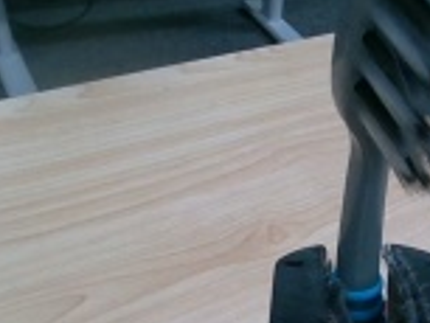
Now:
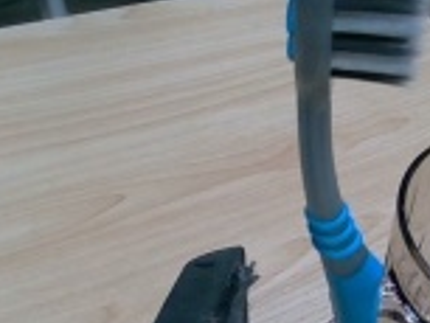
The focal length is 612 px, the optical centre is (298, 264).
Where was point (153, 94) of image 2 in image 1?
[111, 181]
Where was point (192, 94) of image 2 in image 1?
[151, 181]
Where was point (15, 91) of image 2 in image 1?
out of view
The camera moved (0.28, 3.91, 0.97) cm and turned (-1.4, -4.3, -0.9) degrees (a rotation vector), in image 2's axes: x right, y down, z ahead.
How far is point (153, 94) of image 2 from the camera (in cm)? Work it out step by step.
Match in image 1: (111, 181)
Lens distortion: small
With the camera's turn undone = (111, 181) rotated by (1.4, 4.3, 0.9) degrees = (161, 165)
Disparity in y = 165 − 94 = 71 px
Pixels from centre = 165 − 264 = -99 px
Depth = (focal length × move down − pixels from centre × move ahead) ÷ disparity = (612 × 3.91 − (-99) × 0.97) ÷ 71 = (2392.92 − (-96.03)) ÷ 71 = 2488.95 ÷ 71 = 35.1 cm
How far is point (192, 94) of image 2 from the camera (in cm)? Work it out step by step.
Match in image 1: (151, 181)
Lens distortion: small
With the camera's turn undone = (151, 181) rotated by (1.4, 4.3, 0.9) degrees = (200, 165)
Disparity in y = 165 − 94 = 71 px
Pixels from centre = 165 − 264 = -99 px
Depth = (focal length × move down − pixels from centre × move ahead) ÷ disparity = (612 × 3.91 − (-99) × 0.97) ÷ 71 = (2392.92 − (-96.03)) ÷ 71 = 2488.95 ÷ 71 = 35.1 cm
